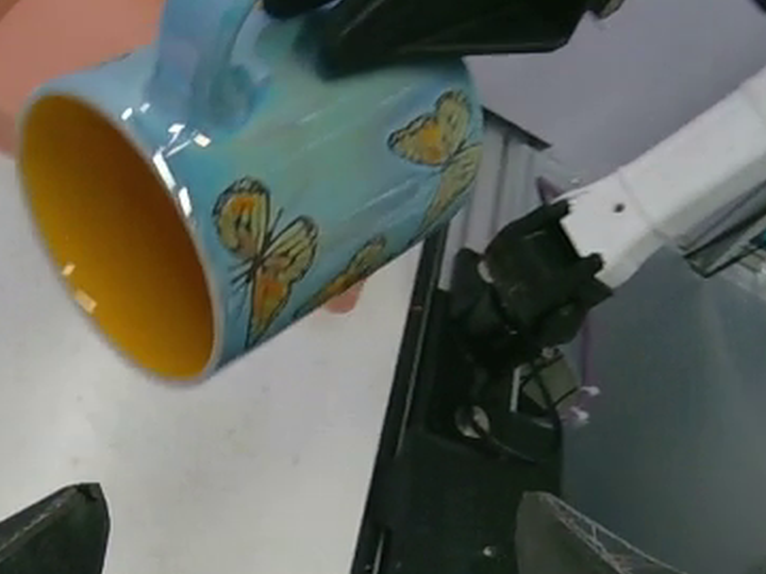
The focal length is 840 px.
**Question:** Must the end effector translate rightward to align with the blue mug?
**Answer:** no

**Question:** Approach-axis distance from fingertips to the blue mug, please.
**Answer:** Around 7.0 centimetres to go.

